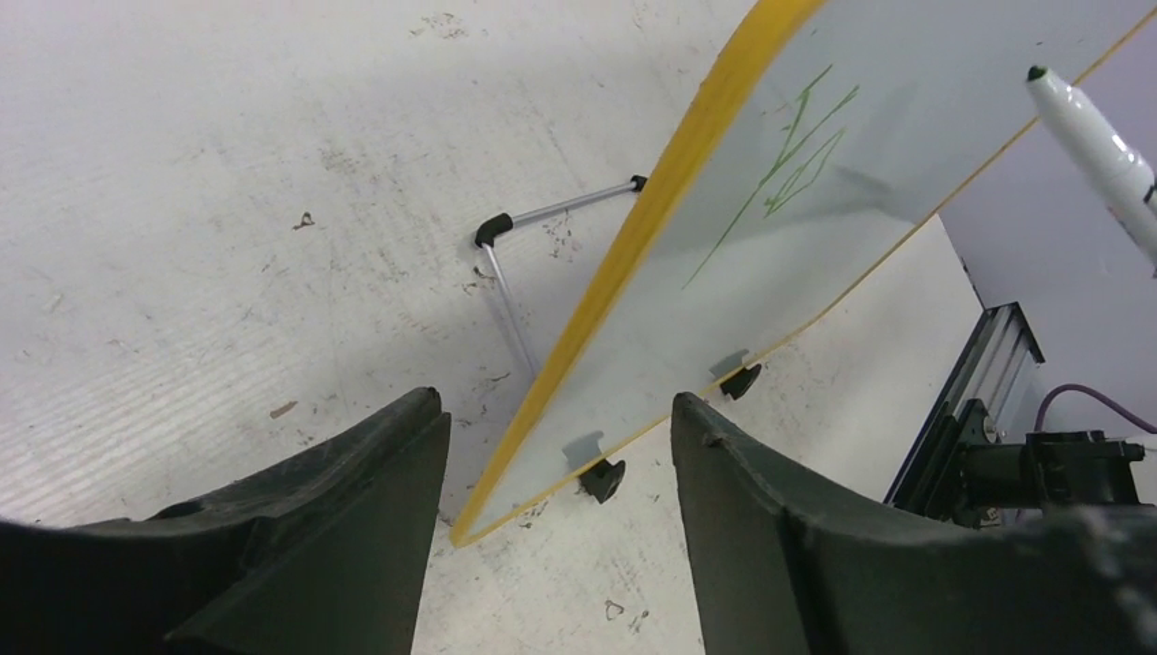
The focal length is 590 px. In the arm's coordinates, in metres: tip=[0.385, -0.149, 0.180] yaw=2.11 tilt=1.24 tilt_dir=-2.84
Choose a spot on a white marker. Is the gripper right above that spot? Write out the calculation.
White marker: pixel (1115, 167)
Where the gripper would land: (367, 447)
Gap right in the image ~ 0.083 m
Gap up in the image ~ 0.048 m
Image right, in the arm's axes = (cos(yaw), sin(yaw)) = (cos(2.11), sin(2.11)) = (-0.513, 0.858)
Image up, in the arm's axes = (-sin(yaw), cos(yaw)) = (-0.858, -0.513)
Move = gap right * image right + gap up * image up = 0.083 * (-0.513, 0.858) + 0.048 * (-0.858, -0.513) = (-0.084, 0.047) m
New position = tip + move = (0.385, -0.149) + (-0.084, 0.047) = (0.301, -0.102) m
Distance to move = sqrt((-0.084)**2 + 0.047**2) = 0.096 m
Lined up (within 0.02 m)? 0.096 >= 0.02, so no
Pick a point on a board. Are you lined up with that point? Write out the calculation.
Board: pixel (861, 103)
Where the gripper would land: (367, 447)
Gap right in the image ~ 0.054 m
Gap up in the image ~ 0.075 m
Image right, in the arm's axes = (cos(yaw), sin(yaw)) = (cos(2.11), sin(2.11)) = (-0.513, 0.858)
Image up, in the arm's axes = (-sin(yaw), cos(yaw)) = (-0.858, -0.513)
Move = gap right * image right + gap up * image up = 0.054 * (-0.513, 0.858) + 0.075 * (-0.858, -0.513) = (-0.092, 0.008) m
New position = tip + move = (0.385, -0.149) + (-0.092, 0.008) = (0.293, -0.141) m
Distance to move = sqrt((-0.092)**2 + 0.008**2) = 0.092 m
Lined up (within 0.02 m)? 0.092 >= 0.02, so no
